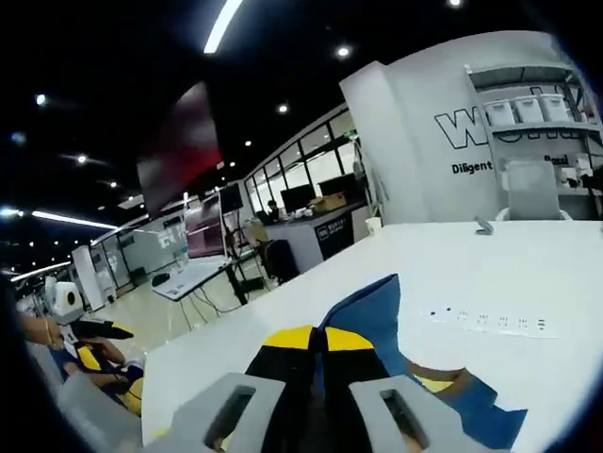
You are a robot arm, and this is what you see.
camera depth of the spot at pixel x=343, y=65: 202.8 centimeters
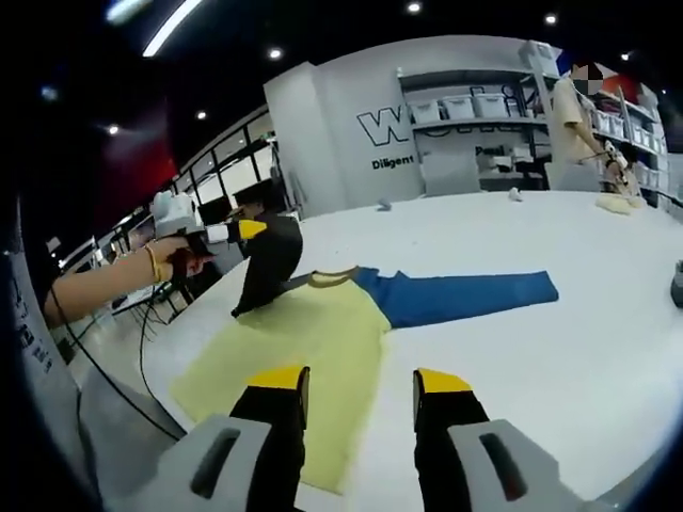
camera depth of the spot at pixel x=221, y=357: 35.0 centimeters
